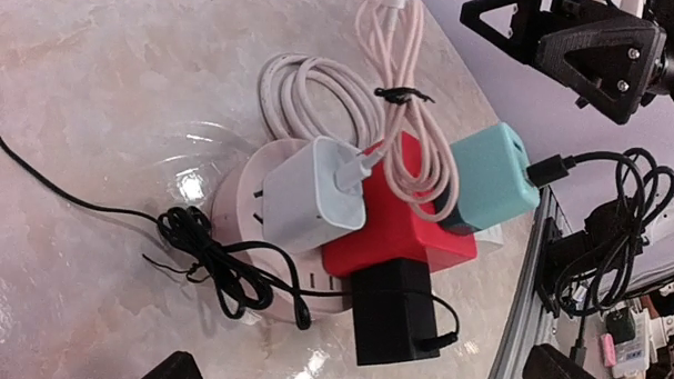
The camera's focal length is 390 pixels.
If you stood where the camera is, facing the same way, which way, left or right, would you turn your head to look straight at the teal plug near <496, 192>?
right
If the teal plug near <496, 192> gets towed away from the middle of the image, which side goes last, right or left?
left
